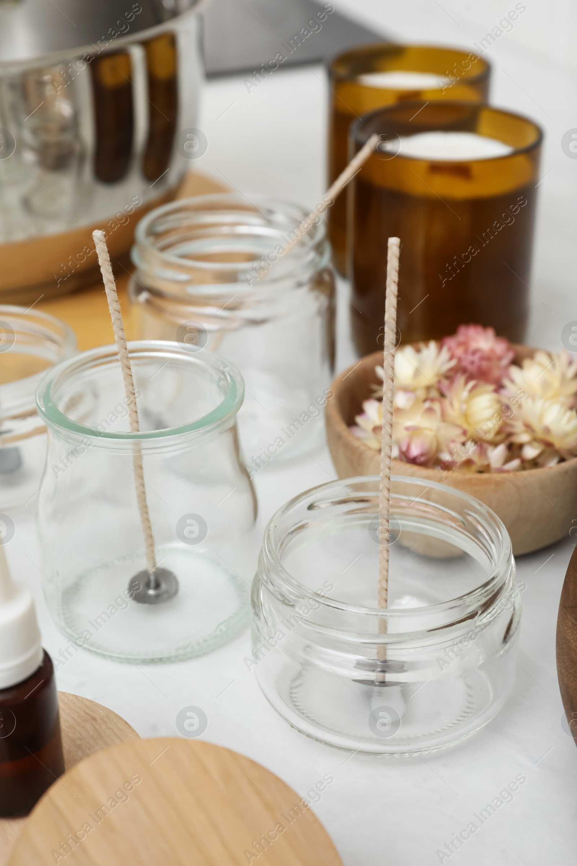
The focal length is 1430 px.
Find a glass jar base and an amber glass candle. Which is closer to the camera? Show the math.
Glass jar base: at (383, 710), depth ~ 39.4 cm
Amber glass candle: at (445, 219), depth ~ 50.6 cm
Comparison: 39.4 < 50.6
Closer to the camera: glass jar base
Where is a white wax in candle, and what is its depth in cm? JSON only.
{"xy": [452, 146], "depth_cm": 53.5}
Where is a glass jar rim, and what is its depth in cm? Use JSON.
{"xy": [375, 611], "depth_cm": 36.8}
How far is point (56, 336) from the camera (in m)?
0.504
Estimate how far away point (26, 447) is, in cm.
49.3
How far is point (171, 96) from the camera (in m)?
0.558
